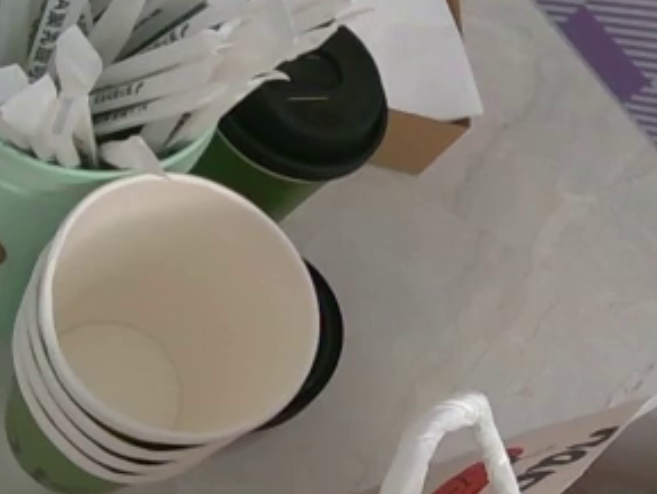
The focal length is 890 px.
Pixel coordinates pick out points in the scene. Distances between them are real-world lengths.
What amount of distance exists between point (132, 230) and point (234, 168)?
9.1 centimetres

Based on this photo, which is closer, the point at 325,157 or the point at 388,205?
the point at 325,157

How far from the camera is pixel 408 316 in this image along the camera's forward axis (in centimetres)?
50.9

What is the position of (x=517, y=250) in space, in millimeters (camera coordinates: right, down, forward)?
(122, 2, 568)

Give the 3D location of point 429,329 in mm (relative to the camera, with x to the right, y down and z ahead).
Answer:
(59, 47, 511)

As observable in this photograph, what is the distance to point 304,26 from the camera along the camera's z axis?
0.27 metres

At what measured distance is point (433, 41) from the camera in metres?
0.53

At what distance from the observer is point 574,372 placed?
546 mm

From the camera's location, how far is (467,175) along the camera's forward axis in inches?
22.71

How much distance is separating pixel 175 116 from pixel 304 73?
0.12m

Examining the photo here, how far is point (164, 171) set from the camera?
0.29m

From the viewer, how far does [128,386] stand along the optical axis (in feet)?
1.20

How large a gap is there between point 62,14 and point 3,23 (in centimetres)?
2.7

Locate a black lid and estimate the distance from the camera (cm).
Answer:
(306,109), 37.7 cm

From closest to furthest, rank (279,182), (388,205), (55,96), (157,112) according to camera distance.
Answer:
(55,96) → (157,112) → (279,182) → (388,205)

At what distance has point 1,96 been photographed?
0.729 ft

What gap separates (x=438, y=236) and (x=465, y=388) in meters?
0.10

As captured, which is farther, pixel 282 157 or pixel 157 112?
pixel 282 157
